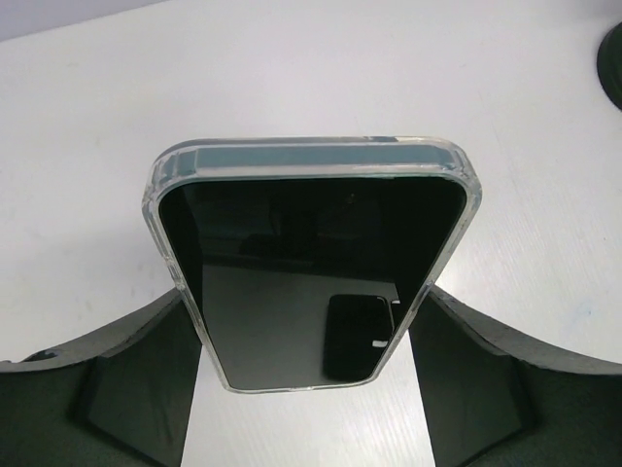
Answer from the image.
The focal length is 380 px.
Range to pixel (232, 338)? 13.6 centimeters
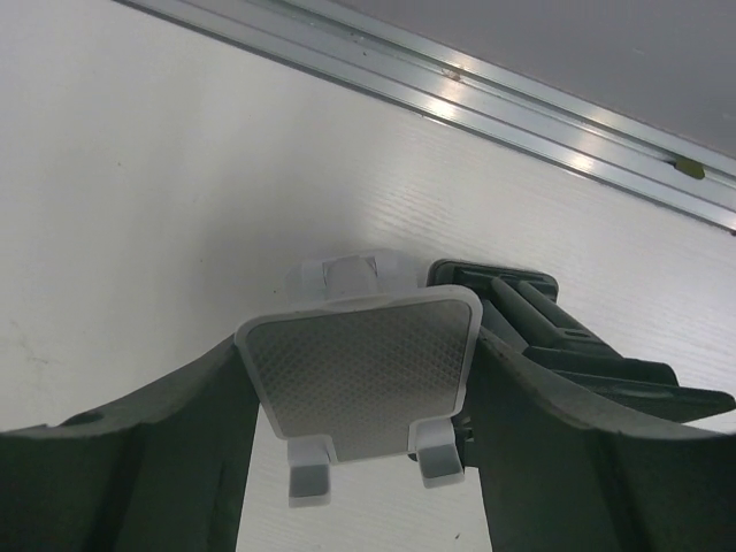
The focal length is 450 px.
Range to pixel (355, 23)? 26.4 centimeters
